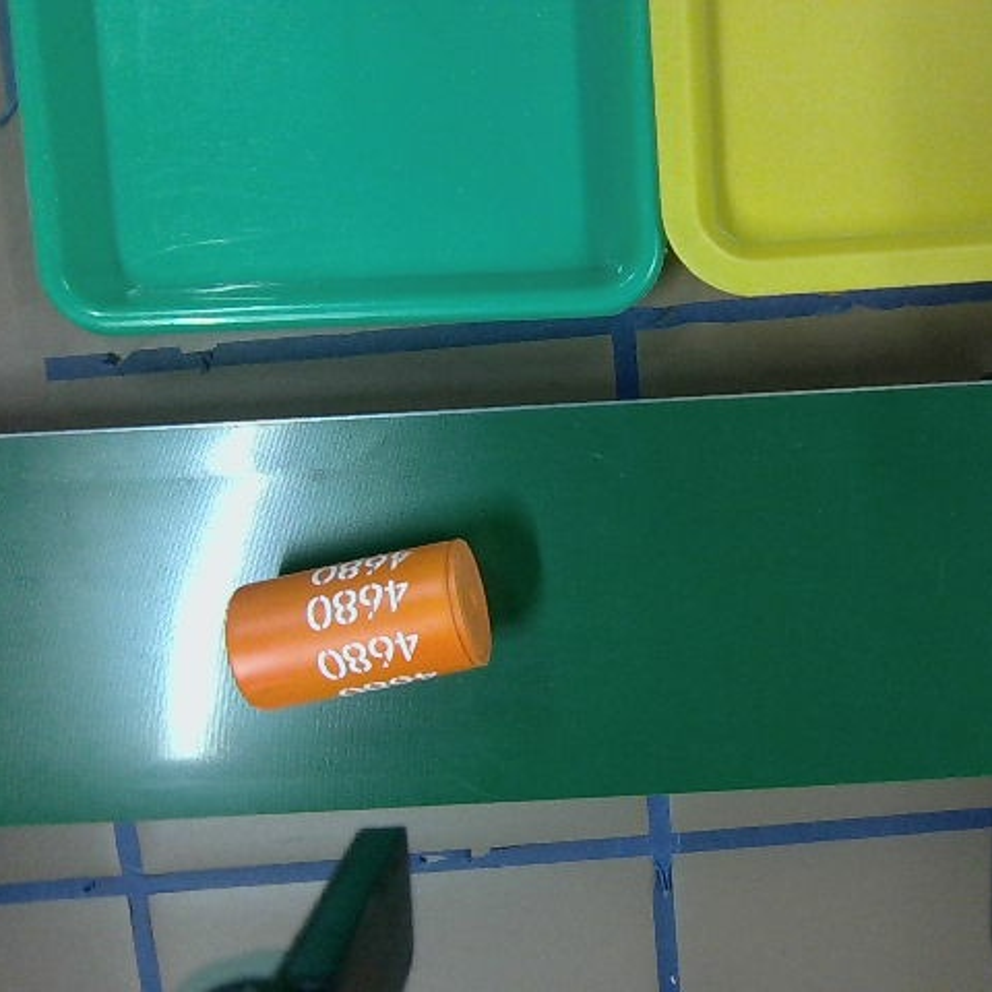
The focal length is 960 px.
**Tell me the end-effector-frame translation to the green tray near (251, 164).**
Left 16.9 cm; up 17.4 cm; forward 25.6 cm.

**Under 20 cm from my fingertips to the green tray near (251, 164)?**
No.

